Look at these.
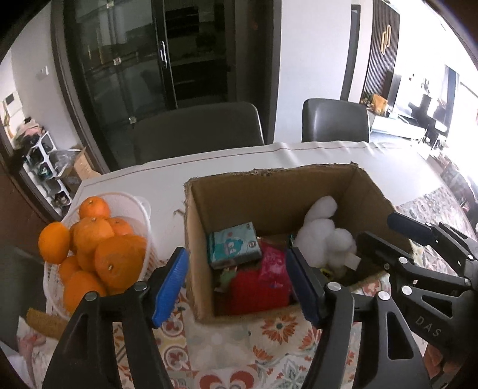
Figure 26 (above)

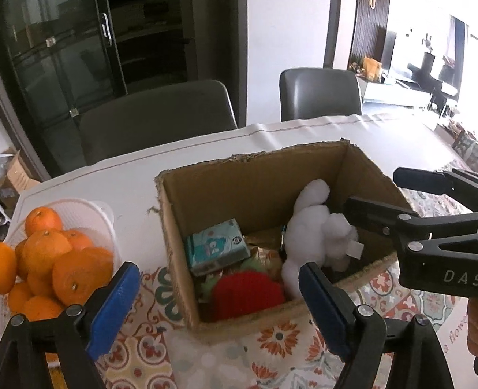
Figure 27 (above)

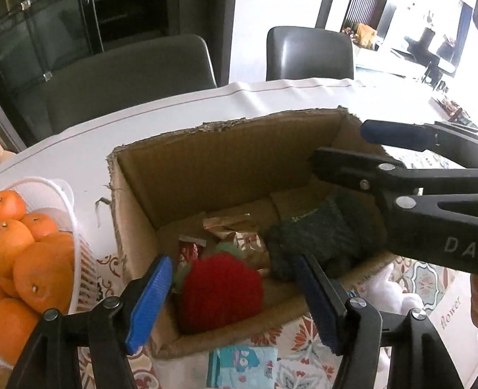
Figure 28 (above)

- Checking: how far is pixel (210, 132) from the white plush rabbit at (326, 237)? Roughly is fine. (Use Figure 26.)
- 16 inches.
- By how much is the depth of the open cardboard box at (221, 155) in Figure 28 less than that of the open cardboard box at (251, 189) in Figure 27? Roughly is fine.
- 2 inches.
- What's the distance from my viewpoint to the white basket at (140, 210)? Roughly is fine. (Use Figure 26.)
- 11 inches.
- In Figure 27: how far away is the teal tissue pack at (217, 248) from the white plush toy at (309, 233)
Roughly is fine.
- 4 inches.
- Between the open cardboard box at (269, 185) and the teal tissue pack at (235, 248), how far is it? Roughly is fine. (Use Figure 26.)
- 4 inches.
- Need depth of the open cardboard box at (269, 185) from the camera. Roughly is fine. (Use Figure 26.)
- 9 inches.
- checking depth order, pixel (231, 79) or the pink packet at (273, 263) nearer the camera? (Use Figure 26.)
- The pink packet at (273, 263).
